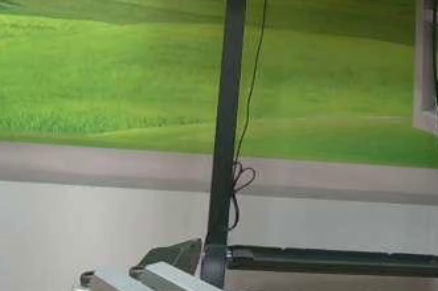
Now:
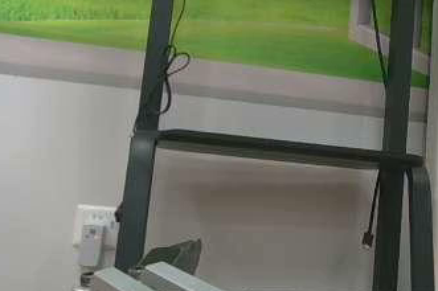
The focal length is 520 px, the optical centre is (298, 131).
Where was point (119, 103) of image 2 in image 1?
[189, 208]
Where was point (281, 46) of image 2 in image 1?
[344, 140]
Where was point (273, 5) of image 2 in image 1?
[334, 99]
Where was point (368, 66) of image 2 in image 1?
[434, 153]
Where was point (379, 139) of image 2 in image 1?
out of view
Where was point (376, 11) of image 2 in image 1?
out of view
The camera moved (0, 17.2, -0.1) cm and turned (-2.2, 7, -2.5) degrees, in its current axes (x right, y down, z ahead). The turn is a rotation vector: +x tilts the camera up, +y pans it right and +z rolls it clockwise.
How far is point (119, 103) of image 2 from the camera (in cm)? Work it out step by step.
In image 1: (189, 208)
Lens distortion: small
With the camera's turn undone = (189, 208) rotated by (2.2, -7, 2.5) degrees = (118, 184)
Shift in y = 184 - 103 = 81 px
Pixels from centre = 184 - 131 = 53 px
Depth = (focal length * move down - pixels from centre * move ahead) / shift = (520 * 17.2 - 53 * (-0.1)) / 81 = (8944 - (-5.3)) / 81 = 8949.3 / 81 = 110.5 cm
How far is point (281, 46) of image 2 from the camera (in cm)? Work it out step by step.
In image 1: (344, 140)
Lens distortion: small
With the camera's turn undone = (344, 140) rotated by (2.2, -7, 2.5) degrees = (280, 121)
Shift in y = 121 - 46 = 75 px
Pixels from centre = 121 - 131 = -10 px
Depth = (focal length * move down - pixels from centre * move ahead) / shift = (520 * 17.2 - (-10) * (-0.1)) / 75 = (8944 - 1) / 75 = 8943 / 75 = 119.2 cm
